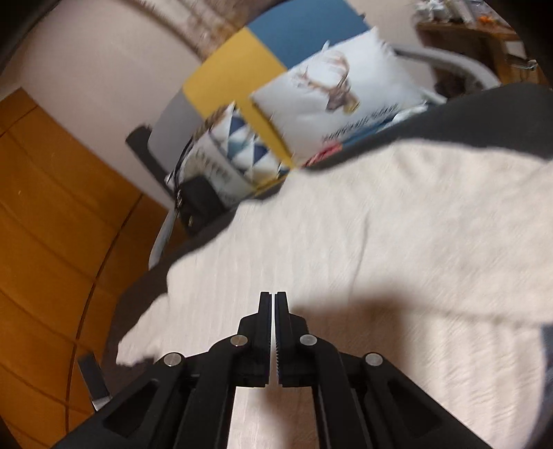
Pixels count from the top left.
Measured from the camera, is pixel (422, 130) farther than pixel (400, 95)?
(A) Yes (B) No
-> (B)
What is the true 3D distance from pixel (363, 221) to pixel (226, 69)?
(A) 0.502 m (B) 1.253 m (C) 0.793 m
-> (C)
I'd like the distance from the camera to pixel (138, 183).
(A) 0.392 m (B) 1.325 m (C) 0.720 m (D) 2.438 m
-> (B)
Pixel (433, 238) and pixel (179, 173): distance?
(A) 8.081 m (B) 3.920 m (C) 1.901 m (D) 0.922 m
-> (D)
